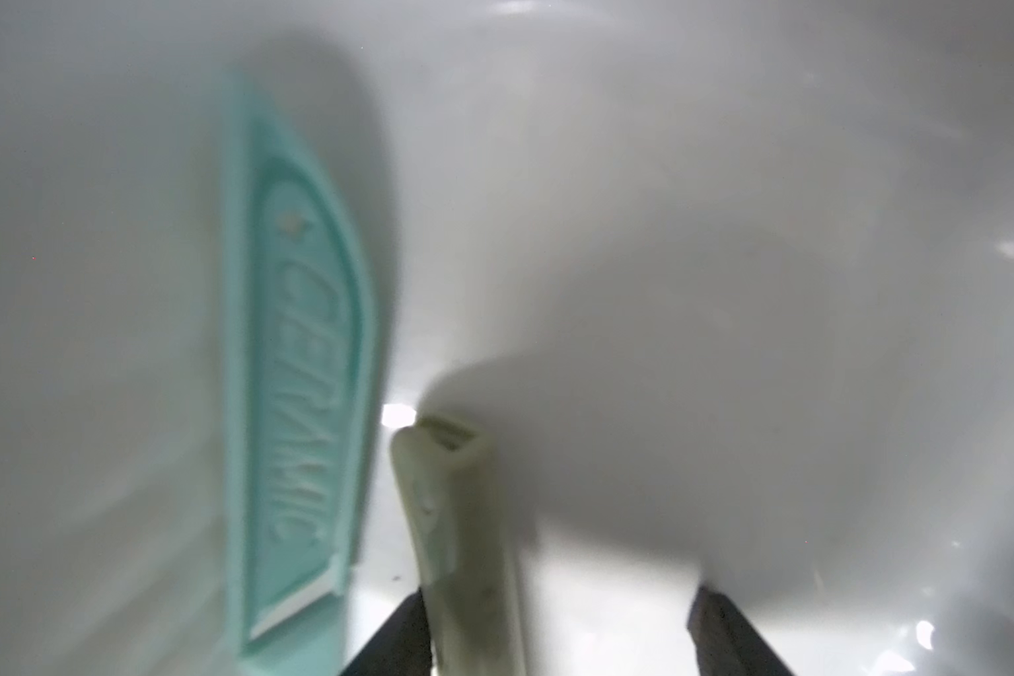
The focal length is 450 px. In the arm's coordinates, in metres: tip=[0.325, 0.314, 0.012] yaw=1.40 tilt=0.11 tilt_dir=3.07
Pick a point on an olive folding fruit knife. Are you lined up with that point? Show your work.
Olive folding fruit knife: at (467, 528)
Where the gripper would land: (575, 615)
Gap right in the picture ≈ -0.019 m
Gap up in the picture ≈ 0.030 m
Picture right, in the arm's axes = (cos(yaw), sin(yaw)) = (cos(1.40), sin(1.40)) = (0.170, 0.985)
Picture up, in the arm's axes = (-sin(yaw), cos(yaw)) = (-0.985, 0.170)
Move = gap right * picture right + gap up * picture up = -0.019 * (0.170, 0.985) + 0.030 * (-0.985, 0.170) = (-0.033, -0.014) m
New position = tip + move = (0.325, 0.314) + (-0.033, -0.014) = (0.292, 0.300) m
Length of the move = sqrt((-0.033)^2 + (-0.014)^2) = 0.036 m
Lined up (within 0.02 m)? 0.036 >= 0.02, so no
